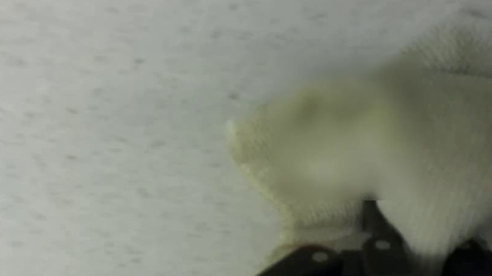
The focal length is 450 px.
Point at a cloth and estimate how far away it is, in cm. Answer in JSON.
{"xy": [440, 134], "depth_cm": 14.0}
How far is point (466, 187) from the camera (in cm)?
13.5
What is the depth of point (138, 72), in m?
0.160
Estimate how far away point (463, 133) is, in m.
0.138
